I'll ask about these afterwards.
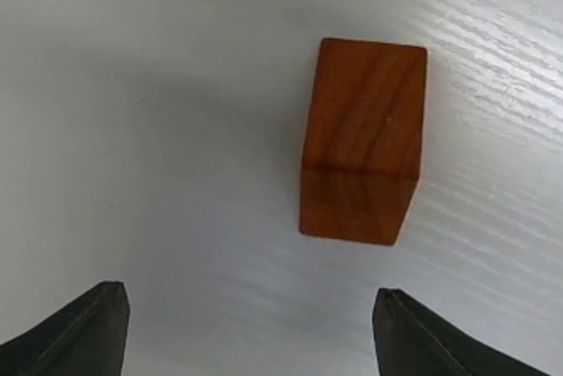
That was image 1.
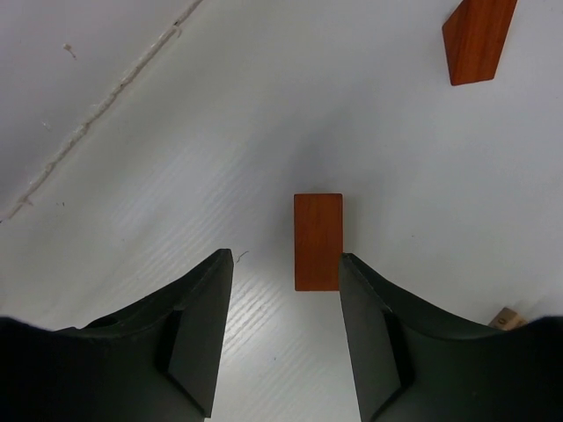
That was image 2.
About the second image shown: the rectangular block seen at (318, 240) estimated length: 2.3 inches
